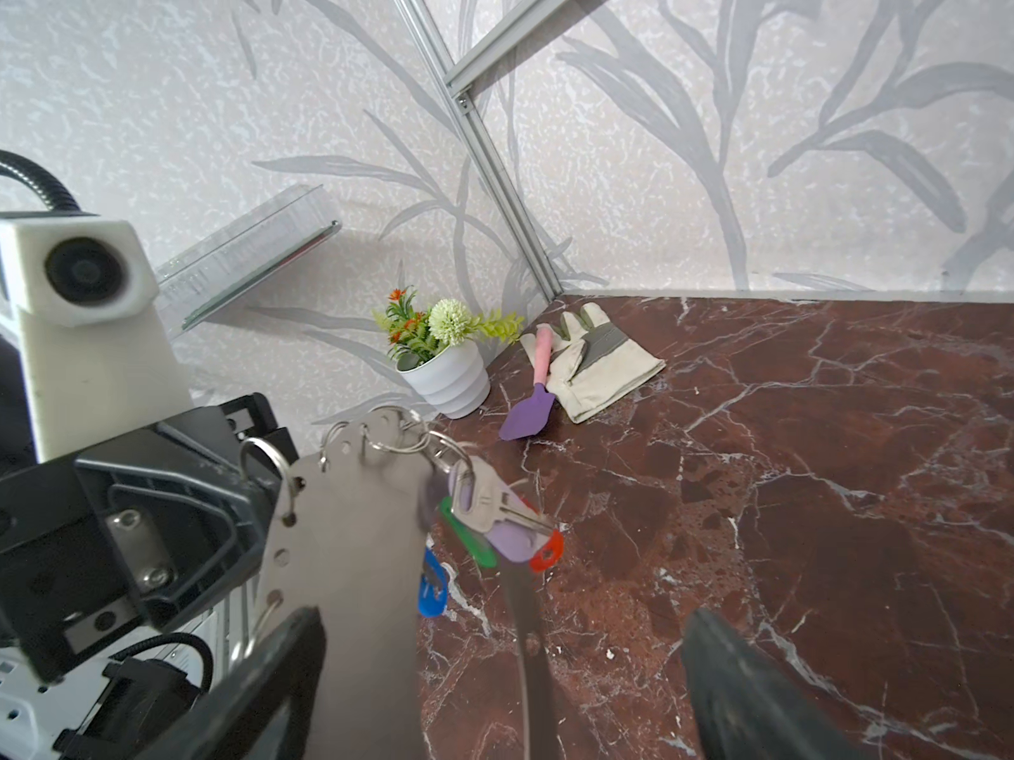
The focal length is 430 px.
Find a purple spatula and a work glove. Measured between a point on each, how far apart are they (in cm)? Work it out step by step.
Purple spatula: pixel (527, 415), depth ≈ 58.4 cm
Work glove: pixel (603, 365), depth ≈ 58.3 cm
Difference in the image plane ≈ 12.2 cm
Depth difference = 58.4 - 58.3 = 0.1 cm
Distance = √(difference in the image plane² + depth difference²) = √(12.2² + 0.1²) = 12.2 cm
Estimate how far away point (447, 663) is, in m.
0.390
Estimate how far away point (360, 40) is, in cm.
66.6
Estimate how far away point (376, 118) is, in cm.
69.6
